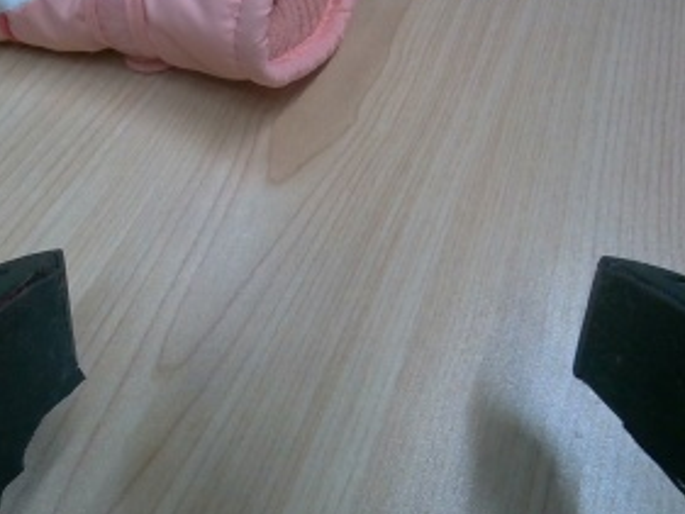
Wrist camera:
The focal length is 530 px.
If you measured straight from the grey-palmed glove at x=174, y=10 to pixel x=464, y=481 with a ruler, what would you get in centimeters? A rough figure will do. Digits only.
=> 13
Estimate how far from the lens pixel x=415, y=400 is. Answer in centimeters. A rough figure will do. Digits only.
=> 11
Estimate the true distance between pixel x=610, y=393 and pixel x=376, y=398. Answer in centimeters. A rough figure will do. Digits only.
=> 4
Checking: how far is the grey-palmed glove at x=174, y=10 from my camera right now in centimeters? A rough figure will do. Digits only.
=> 14
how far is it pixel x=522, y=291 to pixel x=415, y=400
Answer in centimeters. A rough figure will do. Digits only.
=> 4
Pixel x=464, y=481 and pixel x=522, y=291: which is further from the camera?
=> pixel x=522, y=291
